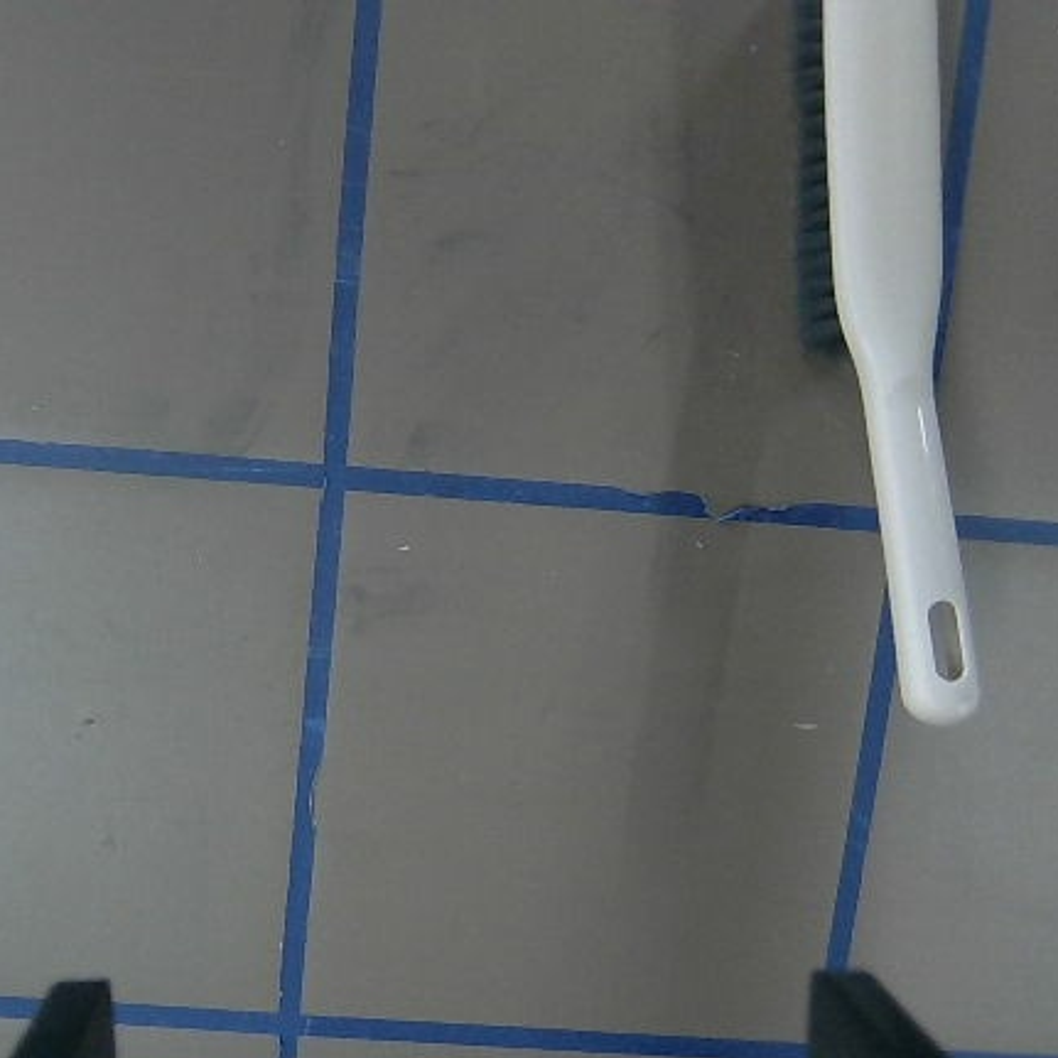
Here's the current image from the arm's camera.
How much jaw opening does the handle @ x=936, y=651 require? Answer: 0.024 meters
How far does the camera sit from the handle @ x=936, y=651? Answer: 0.397 meters
How long do you think the handle @ x=936, y=651 is? Answer: 0.123 meters
